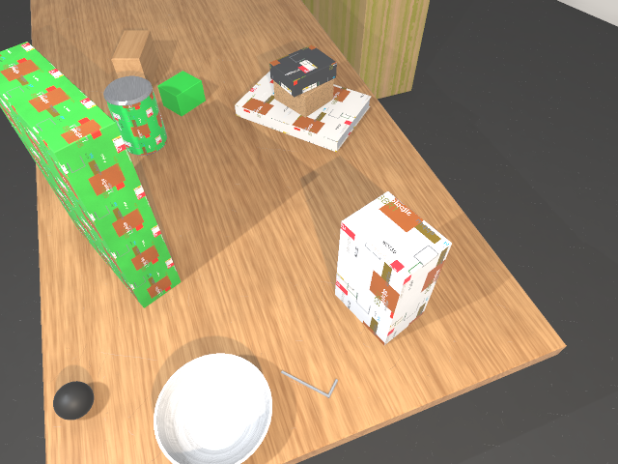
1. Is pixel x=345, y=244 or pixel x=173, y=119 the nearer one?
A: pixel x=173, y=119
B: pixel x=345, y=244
B: pixel x=345, y=244
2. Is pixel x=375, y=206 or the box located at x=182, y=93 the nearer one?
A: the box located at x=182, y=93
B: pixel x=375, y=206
B: pixel x=375, y=206
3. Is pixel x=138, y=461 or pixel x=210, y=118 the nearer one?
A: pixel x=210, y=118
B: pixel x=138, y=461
B: pixel x=138, y=461
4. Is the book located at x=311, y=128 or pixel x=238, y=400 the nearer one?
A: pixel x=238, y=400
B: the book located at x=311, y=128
A: pixel x=238, y=400
